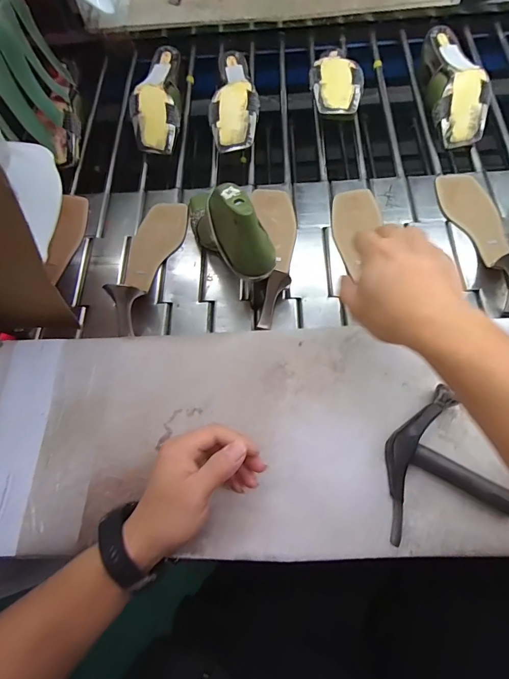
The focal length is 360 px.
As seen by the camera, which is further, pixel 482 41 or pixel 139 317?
pixel 482 41

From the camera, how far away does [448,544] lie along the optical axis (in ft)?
1.19

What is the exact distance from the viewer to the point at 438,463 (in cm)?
36.8

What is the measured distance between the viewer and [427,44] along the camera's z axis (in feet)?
2.13

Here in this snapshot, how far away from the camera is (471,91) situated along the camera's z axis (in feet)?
1.96

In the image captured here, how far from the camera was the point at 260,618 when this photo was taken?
0.46 meters

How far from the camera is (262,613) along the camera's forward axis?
0.46 metres

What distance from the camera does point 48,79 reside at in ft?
1.98

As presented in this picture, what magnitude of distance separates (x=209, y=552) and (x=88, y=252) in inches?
18.83

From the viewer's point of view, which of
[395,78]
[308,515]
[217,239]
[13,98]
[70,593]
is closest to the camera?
[70,593]

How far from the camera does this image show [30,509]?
403 millimetres

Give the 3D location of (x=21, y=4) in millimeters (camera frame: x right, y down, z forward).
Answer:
(-351, -505, 546)

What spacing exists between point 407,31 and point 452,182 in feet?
1.35

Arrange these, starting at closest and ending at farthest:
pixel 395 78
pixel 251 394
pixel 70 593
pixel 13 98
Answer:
pixel 70 593, pixel 251 394, pixel 13 98, pixel 395 78

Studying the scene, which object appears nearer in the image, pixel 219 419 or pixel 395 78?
pixel 219 419

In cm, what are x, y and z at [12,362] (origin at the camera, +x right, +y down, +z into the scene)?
(-31.1, 2.9, 46.6)

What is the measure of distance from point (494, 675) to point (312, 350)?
390 millimetres

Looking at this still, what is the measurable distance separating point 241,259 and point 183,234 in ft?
0.65

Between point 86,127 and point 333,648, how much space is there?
0.93 meters

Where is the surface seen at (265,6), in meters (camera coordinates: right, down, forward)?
(0.024, -0.694, 0.756)

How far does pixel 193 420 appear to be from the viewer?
426 mm

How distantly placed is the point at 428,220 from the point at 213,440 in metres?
0.48

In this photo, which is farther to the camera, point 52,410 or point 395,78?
point 395,78
